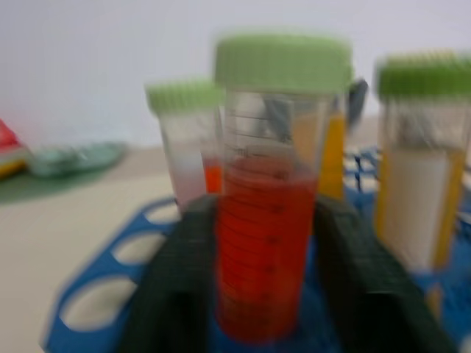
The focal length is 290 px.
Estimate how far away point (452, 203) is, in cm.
10.7
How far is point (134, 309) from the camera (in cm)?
6.5
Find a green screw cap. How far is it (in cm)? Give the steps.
Position in the image: (259, 62)
Edge pixels: (282, 92), (285, 34)
Size in pixels = sqrt((285 - 282)**2 + (92 - 34)**2) = 58 px
True size ~ 1.3 cm
Depth = focal length * true size / size in pixels = 290 * 1.3 / 58 = 6.5 cm
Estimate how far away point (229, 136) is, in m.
0.083
